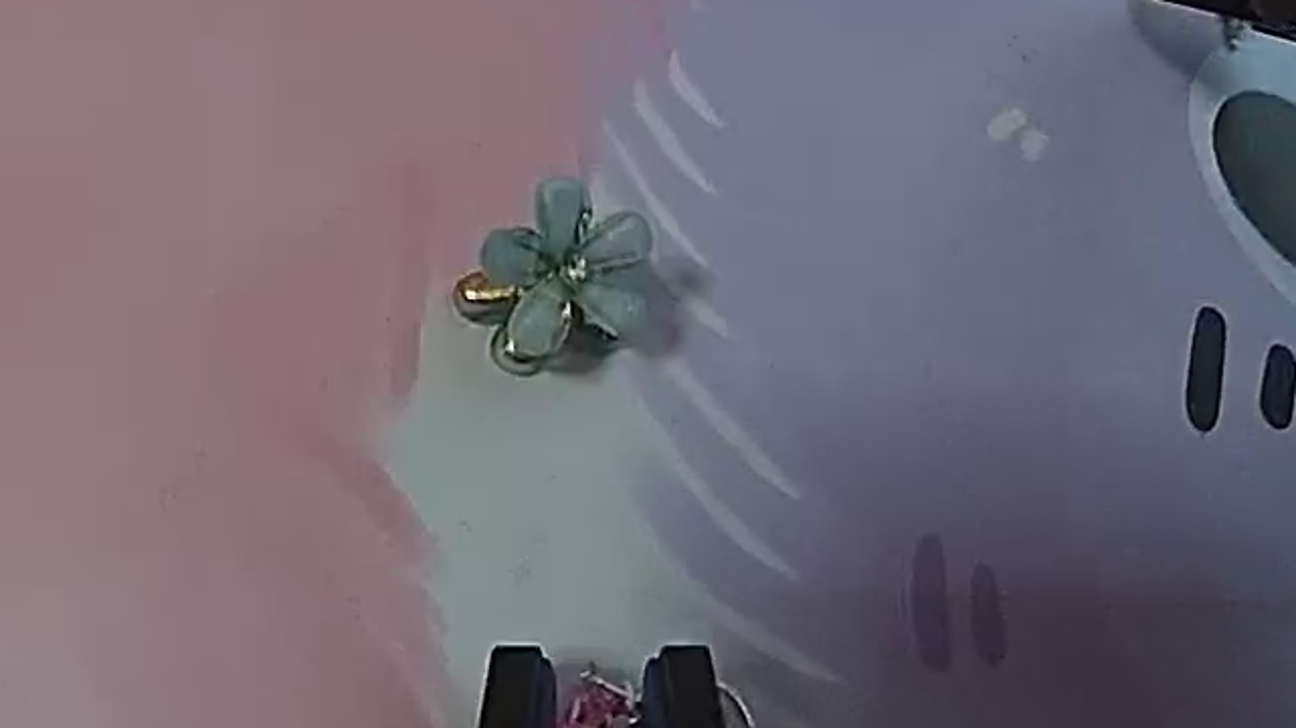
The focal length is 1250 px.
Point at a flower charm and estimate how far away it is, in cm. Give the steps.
Position in the image: (563, 286)
Opposite edges: (508, 227), (618, 340)
Size in the image = sqrt((618 - 508)**2 + (340 - 227)**2) = 158 px
True size ~ 2.0 cm
Depth = focal length * true size / size in the image = 1250 * 2.0 / 158 = 15.8 cm
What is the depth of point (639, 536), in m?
0.14
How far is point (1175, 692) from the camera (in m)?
0.15
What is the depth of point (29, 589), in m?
0.13
